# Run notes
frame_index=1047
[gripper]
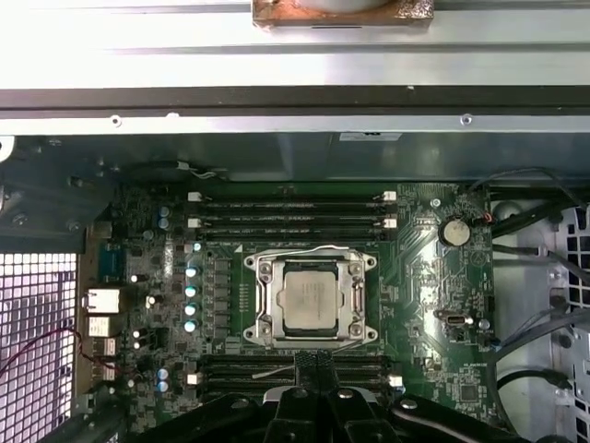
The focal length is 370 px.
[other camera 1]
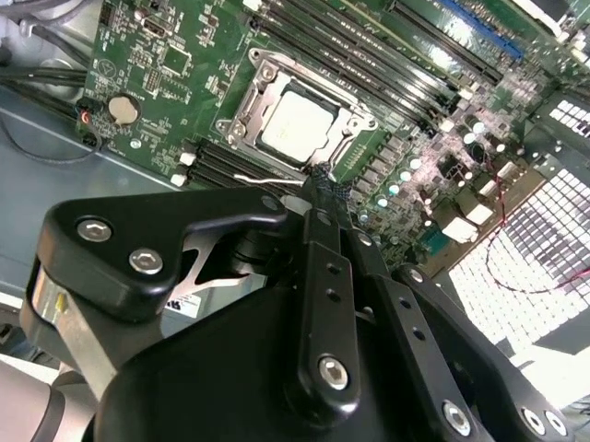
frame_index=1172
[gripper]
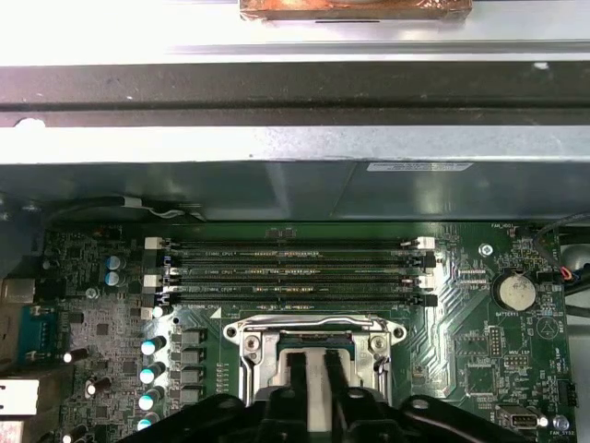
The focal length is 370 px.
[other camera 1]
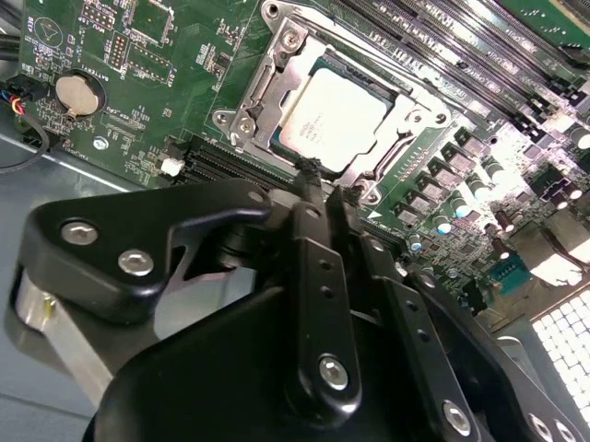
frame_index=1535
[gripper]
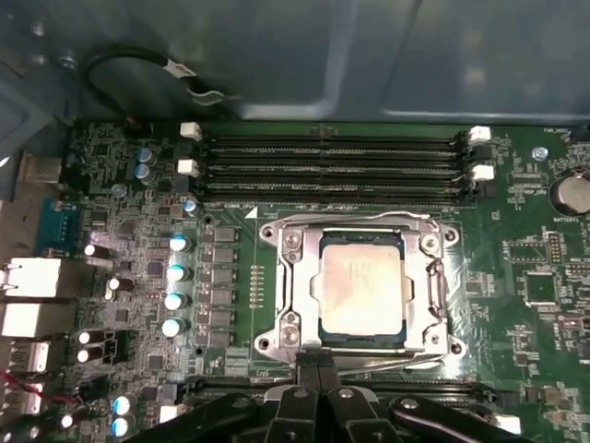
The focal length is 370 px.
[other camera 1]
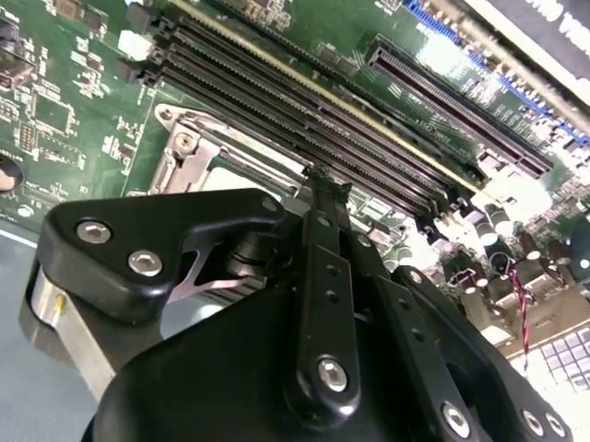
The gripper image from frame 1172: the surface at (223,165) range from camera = 7 cm.
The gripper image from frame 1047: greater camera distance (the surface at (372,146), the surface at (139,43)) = The surface at (139,43).
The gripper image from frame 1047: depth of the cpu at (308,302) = 28 cm.
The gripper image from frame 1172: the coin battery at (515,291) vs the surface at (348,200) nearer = The surface at (348,200).
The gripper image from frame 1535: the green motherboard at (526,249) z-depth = 19 cm.
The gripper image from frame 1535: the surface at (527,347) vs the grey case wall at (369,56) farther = The surface at (527,347).
